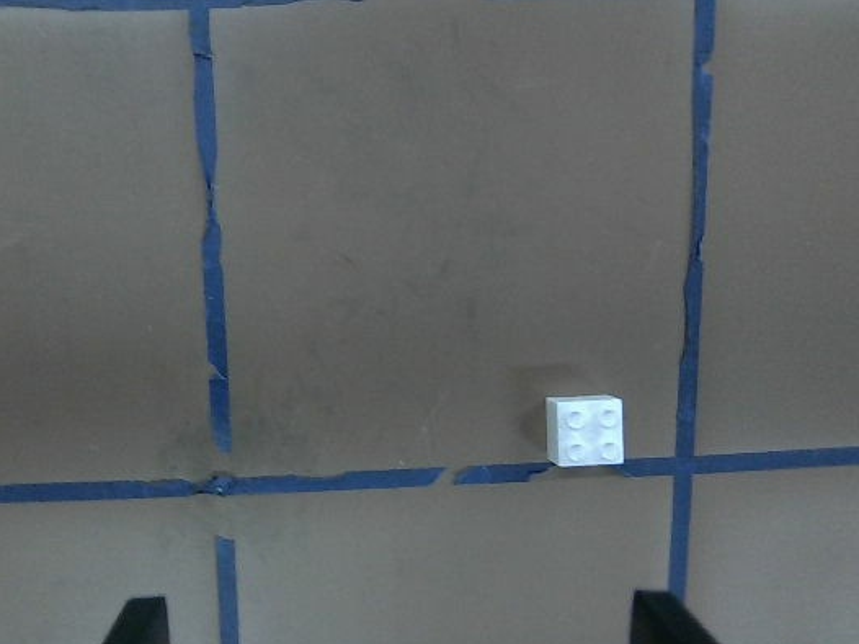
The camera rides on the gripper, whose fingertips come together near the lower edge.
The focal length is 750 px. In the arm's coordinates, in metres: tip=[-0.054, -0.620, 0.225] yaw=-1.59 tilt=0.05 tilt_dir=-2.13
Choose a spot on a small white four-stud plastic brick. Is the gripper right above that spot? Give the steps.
Small white four-stud plastic brick: pixel (585, 424)
Where the gripper would land: (347, 403)
Error right in the image: about 0.114 m
Error up in the image: about -0.010 m
Image right, in the arm's axes = (cos(yaw), sin(yaw)) = (cos(-1.59), sin(-1.59)) = (-0.019, -1.000)
Image up, in the arm's axes = (-sin(yaw), cos(yaw)) = (1.000, -0.019)
Move = error right * image right + error up * image up = 0.114 * (-0.019, -1.000) + (-0.010) * (1.000, -0.019) = (-0.012, -0.114) m
New position = tip + move = (-0.054, -0.620) + (-0.012, -0.114) = (-0.066, -0.734) m
Length of the move = sqrt((-0.012)^2 + (-0.114)^2) = 0.115 m
Lined up (within 0.02 m)? 0.115 >= 0.02, so no
